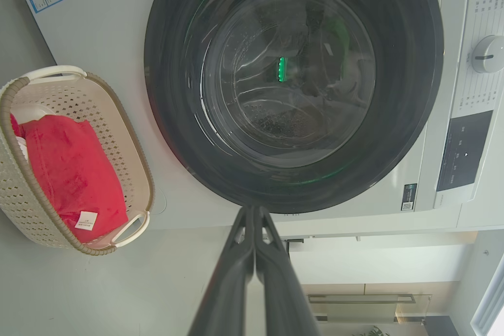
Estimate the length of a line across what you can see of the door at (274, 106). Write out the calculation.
Real span ≈ 46.0 cm
Edge pixels: (152, 106), (432, 106)
Span in the image = 432 − 152 = 280 px
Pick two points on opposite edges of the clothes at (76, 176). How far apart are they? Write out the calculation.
Real span ≈ 20.0 cm
Edge pixels: (45, 115), (105, 234)
Span in the image = √((105 − 45)² + (234 − 115)²) = 133 px
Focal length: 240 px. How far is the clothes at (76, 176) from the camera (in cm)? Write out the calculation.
Distance = focal length × real span / span in the image = 240 × 20.0 / 133 = 36.1 cm
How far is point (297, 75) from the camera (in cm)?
44.6
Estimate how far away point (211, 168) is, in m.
0.478
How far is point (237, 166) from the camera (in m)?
0.490
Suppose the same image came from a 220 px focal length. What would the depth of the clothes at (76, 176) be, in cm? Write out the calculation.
Distance = focal length × real span / span in the image = 220 × 20.0 / 133 = 33.1 cm
